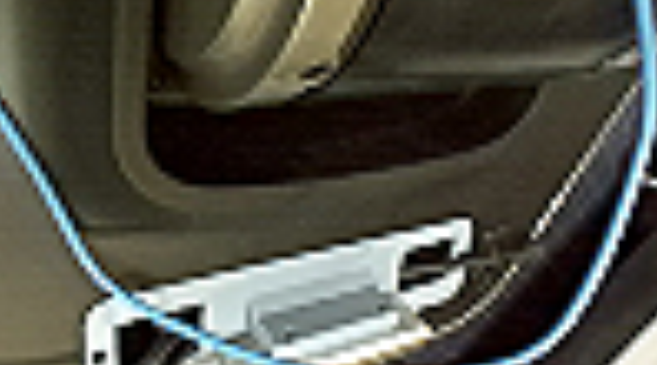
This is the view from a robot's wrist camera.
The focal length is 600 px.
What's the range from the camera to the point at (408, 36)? Relative to the camera, the point at (408, 36) sits at a depth of 6.0 inches.
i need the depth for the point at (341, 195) From where the picture was taken, the point at (341, 195) is about 9.9 inches away.
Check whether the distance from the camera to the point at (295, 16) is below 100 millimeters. no
